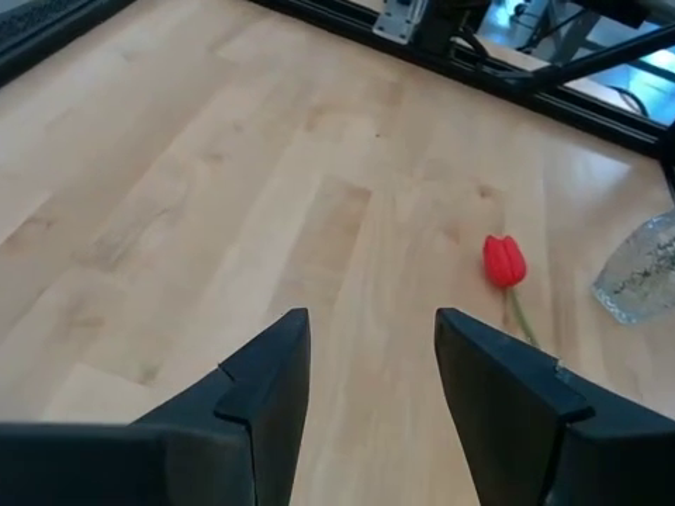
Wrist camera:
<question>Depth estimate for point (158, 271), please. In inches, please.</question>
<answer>It's about 13.1 in away.</answer>
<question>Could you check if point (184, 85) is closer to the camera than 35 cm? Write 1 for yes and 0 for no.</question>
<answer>0</answer>
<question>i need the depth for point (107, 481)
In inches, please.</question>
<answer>Estimated at 1.4 in.</answer>
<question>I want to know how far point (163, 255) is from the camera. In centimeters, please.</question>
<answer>About 34.4 cm.</answer>
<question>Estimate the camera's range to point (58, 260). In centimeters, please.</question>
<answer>Maybe 31.9 cm.</answer>
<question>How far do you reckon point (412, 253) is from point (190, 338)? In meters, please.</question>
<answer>About 0.204 m apart.</answer>
